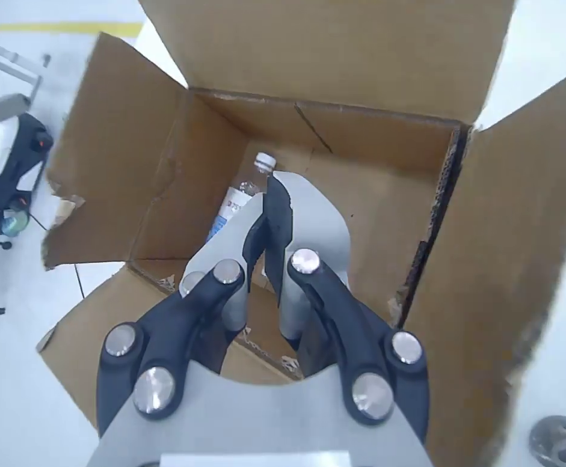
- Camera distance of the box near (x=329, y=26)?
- 7.5 inches
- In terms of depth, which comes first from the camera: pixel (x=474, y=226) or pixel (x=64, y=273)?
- pixel (x=474, y=226)
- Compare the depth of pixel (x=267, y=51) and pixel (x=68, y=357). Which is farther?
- pixel (x=68, y=357)
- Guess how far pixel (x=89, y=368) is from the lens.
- 10.4 inches
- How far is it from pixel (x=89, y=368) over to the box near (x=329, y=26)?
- 13.9 inches
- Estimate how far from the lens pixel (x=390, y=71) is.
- 7.9 inches
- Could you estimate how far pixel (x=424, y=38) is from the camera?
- 6.7 inches
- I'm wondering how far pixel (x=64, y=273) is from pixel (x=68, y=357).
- 68.4 inches
